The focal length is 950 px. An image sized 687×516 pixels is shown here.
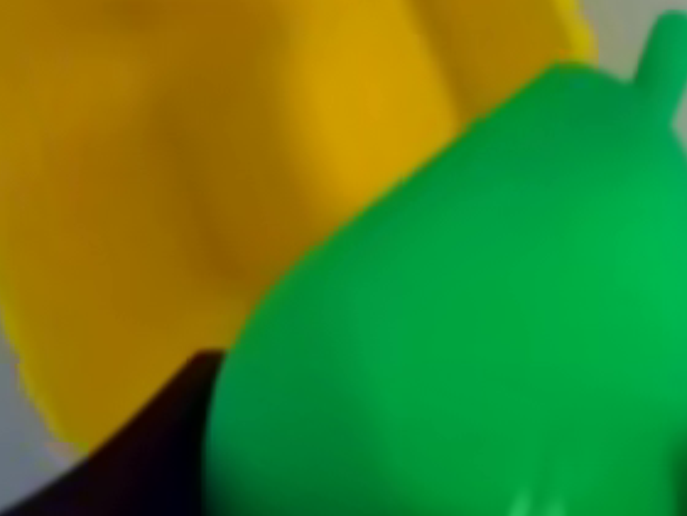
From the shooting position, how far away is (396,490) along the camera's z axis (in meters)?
0.094

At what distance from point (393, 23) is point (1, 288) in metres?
0.179

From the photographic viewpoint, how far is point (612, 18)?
1.164 ft

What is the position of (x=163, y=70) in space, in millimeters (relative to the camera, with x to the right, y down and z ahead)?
(-72, -74, 369)

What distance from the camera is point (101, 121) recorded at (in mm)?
355

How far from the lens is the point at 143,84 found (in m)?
0.368

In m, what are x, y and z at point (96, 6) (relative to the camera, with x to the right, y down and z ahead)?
(-0.098, -0.097, 0.356)

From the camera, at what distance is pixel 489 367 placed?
0.318 feet

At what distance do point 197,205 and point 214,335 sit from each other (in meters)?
0.052

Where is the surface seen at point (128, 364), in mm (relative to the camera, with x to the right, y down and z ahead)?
(-72, 36, 312)

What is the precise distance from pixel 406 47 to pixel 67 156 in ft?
0.439

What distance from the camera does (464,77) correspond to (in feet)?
1.152

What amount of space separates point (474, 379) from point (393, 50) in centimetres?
27.8

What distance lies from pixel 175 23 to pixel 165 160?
0.055 m

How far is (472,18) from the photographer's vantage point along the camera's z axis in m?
0.337

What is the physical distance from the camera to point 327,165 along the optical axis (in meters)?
0.368

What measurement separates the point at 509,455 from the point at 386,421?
0.042ft

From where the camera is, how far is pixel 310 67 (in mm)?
363
